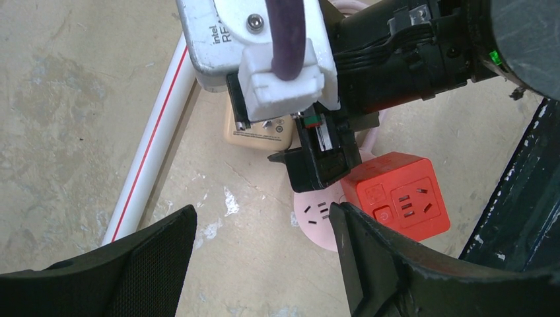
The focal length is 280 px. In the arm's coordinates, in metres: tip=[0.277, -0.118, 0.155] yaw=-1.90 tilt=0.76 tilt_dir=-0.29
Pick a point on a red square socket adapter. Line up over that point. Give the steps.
Red square socket adapter: pixel (389, 186)
Spot straight below the gripper: (280, 173)
Offset right in the image ≈ 0.083 m
Offset up in the image ≈ 0.002 m
Image right, in the arm's axes = (cos(yaw), sin(yaw)) = (cos(-1.90), sin(-1.90)) = (-0.323, -0.946)
Image up, in the arm's axes = (-sin(yaw), cos(yaw)) = (0.946, -0.323)
Move = offset right × image right + offset up × image up = 0.083 × (-0.323, -0.946) + 0.002 × (0.946, -0.323) = (-0.025, -0.079) m
Goal = tip + move = (0.277, -0.118) + (-0.025, -0.079) = (0.252, -0.197) m
Distance to move = √((-0.025)² + (-0.079)²) = 0.083 m
Lined up before moving (within 0.02 m)? 0.083 ≥ 0.02, so no
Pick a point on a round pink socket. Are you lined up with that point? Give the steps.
Round pink socket: pixel (312, 201)
Spot straight below the gripper: (280, 173)
Offset right in the image ≈ 0.030 m
Offset up in the image ≈ -0.023 m
Image right, in the arm's axes = (cos(yaw), sin(yaw)) = (cos(-1.90), sin(-1.90)) = (-0.323, -0.946)
Image up, in the arm's axes = (-sin(yaw), cos(yaw)) = (0.946, -0.323)
Move = offset right × image right + offset up × image up = 0.030 × (-0.323, -0.946) + (-0.023) × (0.946, -0.323) = (-0.031, -0.021) m
Goal = tip + move = (0.277, -0.118) + (-0.031, -0.021) = (0.246, -0.139) m
Distance to move = √((-0.031)² + (-0.021)²) = 0.037 m
Lined up (within 0.02 m)? 0.037 ≥ 0.02, so no
